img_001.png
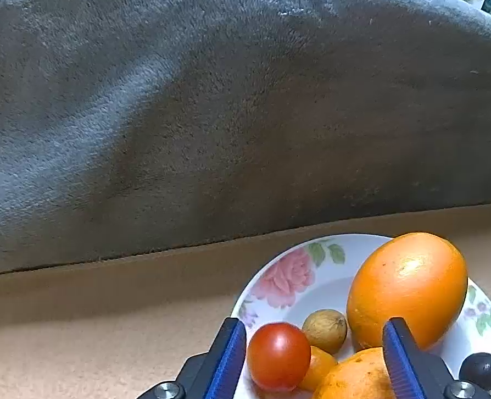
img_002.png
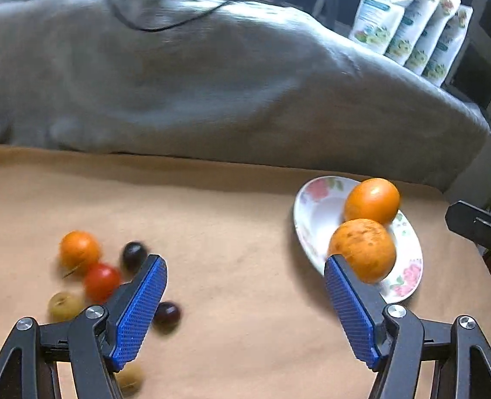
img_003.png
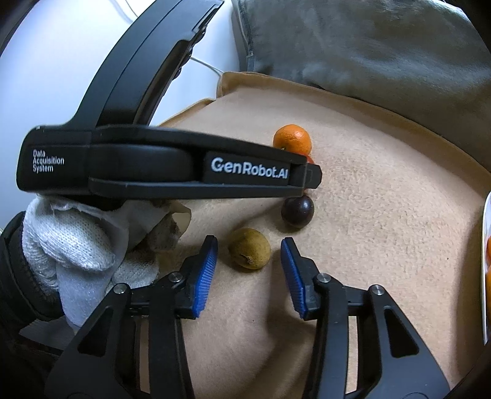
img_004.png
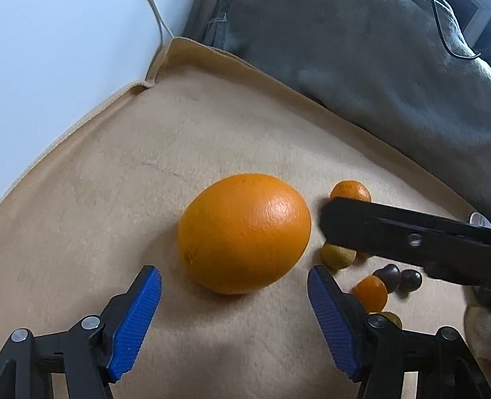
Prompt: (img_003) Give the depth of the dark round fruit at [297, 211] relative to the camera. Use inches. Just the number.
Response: 5.0

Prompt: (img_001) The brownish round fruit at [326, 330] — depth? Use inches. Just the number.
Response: 6.6

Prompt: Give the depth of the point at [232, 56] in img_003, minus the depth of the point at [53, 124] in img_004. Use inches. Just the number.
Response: 6.1

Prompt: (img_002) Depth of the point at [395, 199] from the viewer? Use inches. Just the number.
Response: 10.9

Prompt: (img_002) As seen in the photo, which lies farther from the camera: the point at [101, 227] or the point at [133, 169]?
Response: point at [133, 169]

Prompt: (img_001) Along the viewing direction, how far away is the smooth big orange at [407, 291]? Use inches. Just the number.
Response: 5.7

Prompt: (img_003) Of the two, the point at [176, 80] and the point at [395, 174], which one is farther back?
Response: point at [176, 80]

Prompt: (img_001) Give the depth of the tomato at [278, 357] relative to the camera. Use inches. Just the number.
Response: 5.3

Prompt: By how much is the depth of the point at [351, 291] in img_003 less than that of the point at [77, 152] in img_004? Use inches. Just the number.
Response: 3.8

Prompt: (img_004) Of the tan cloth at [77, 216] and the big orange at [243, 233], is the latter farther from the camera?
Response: no

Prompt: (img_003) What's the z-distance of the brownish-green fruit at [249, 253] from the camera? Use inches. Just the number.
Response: 4.4

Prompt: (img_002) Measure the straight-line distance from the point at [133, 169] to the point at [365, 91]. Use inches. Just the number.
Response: 11.1

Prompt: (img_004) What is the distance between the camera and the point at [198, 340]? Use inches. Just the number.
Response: 4.9

